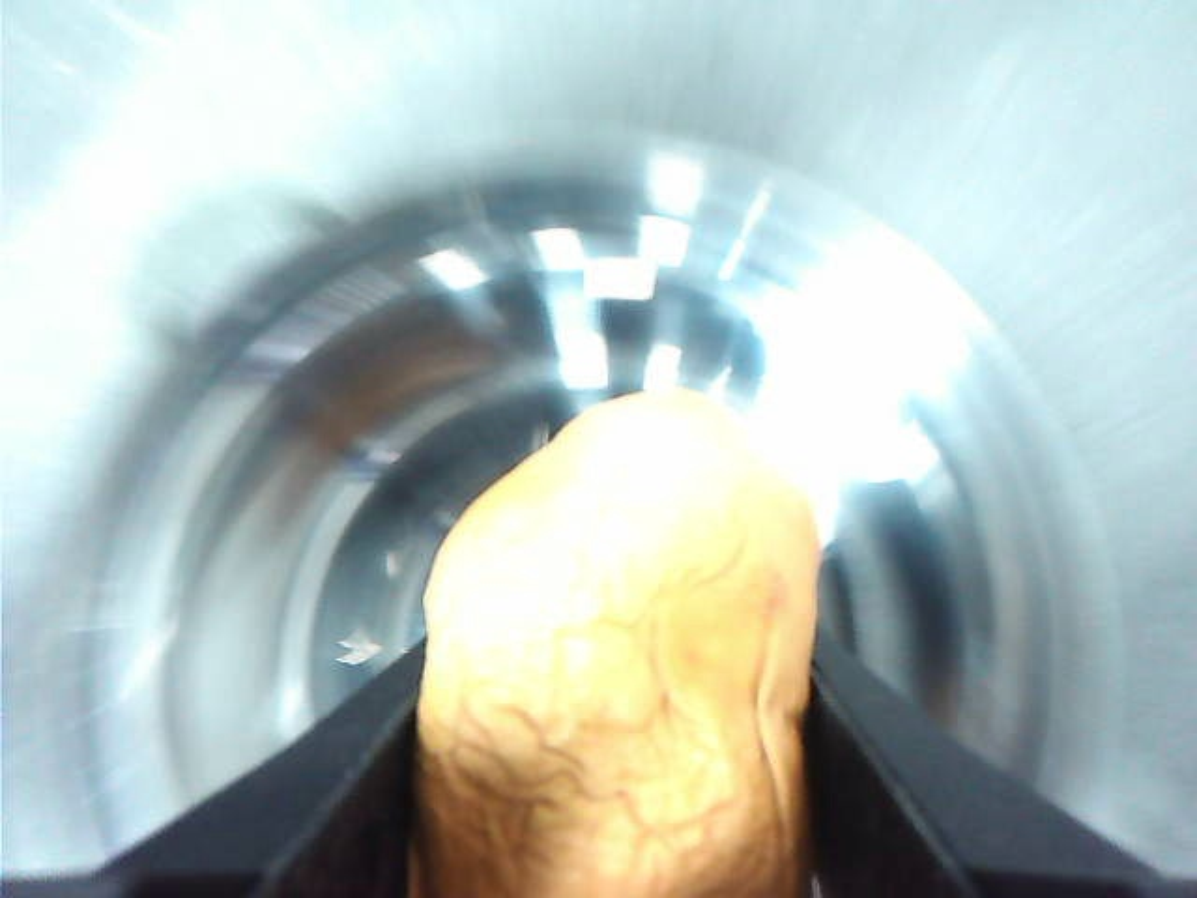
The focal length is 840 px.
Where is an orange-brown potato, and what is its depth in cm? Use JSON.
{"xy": [621, 597], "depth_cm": 8.6}
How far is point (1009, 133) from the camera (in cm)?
40.8
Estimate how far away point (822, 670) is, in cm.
10.7
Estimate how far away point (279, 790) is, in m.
0.08
